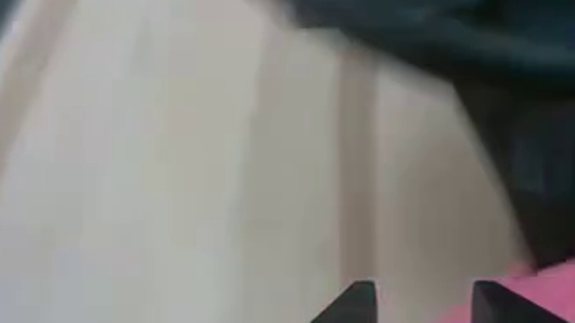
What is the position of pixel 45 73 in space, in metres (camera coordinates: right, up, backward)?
(-0.086, 0.031, -0.226)

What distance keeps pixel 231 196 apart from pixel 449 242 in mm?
71

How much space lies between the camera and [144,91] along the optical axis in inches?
8.64

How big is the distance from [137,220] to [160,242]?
0.036 feet

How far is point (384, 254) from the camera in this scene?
0.572 feet

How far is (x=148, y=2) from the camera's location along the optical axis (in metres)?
0.25

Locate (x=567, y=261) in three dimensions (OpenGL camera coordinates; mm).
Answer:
(81, -29, -156)

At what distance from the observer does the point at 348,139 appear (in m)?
0.20

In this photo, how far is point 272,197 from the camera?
189mm

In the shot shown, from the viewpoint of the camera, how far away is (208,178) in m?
0.20

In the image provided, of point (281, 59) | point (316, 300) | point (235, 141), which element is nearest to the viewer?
point (316, 300)

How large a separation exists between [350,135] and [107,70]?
0.307ft

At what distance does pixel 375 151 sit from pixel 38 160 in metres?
0.11

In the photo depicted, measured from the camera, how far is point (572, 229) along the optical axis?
0.501 feet

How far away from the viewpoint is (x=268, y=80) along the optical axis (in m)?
0.22

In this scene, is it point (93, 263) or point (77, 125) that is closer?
point (93, 263)

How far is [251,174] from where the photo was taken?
195 millimetres

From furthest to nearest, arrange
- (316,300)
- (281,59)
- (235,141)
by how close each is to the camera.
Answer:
1. (281,59)
2. (235,141)
3. (316,300)

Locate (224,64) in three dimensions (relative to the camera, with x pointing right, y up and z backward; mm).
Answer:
(-22, 36, -225)

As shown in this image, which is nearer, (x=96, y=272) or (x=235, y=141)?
(x=96, y=272)

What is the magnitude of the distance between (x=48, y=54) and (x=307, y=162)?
109 millimetres

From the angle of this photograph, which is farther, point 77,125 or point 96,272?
point 77,125
